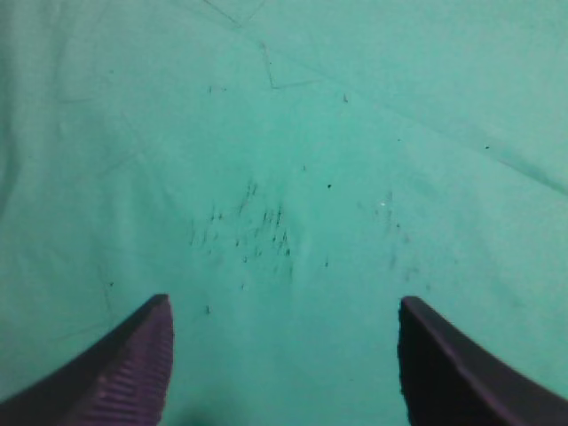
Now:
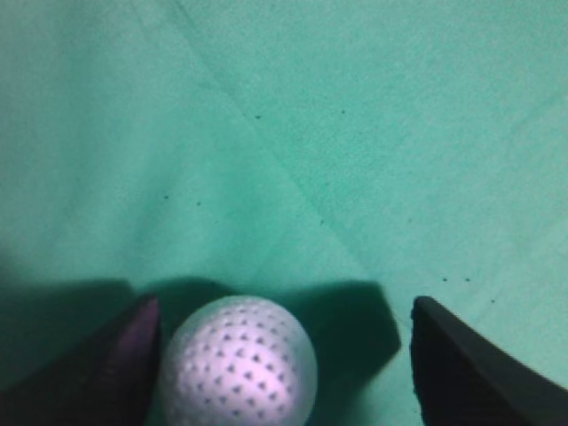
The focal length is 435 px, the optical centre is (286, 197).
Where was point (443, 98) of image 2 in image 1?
out of view
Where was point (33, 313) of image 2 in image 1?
out of view
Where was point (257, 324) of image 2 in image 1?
out of view
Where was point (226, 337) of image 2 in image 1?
out of view
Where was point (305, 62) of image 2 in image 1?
out of view
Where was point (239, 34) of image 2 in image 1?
out of view
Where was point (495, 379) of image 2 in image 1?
on the gripper
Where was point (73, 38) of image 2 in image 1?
out of view
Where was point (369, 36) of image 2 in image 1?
out of view
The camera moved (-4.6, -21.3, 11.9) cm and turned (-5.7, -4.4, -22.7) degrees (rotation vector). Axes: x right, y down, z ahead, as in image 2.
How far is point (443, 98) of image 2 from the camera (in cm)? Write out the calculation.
Match in image 1: out of view, so can't triangulate
Estimated depth ≈ 15.4 cm
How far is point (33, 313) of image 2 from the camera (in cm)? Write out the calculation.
Match in image 1: out of view, so can't triangulate
Estimated depth ≈ 14.5 cm
